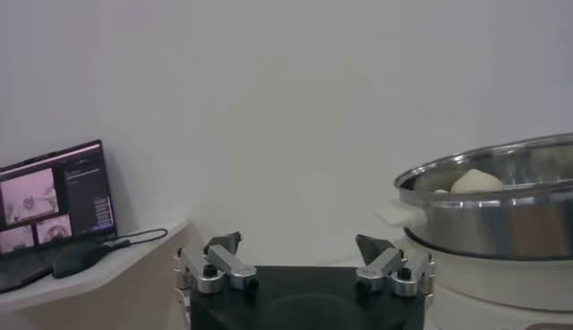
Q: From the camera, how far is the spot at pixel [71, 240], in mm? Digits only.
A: 728
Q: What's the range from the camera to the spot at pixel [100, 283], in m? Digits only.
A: 0.432
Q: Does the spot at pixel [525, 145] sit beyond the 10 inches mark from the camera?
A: Yes
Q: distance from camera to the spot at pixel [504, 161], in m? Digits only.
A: 0.487
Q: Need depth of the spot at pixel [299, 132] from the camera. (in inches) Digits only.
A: 28.3
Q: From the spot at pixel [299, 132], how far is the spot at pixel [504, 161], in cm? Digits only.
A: 41.3
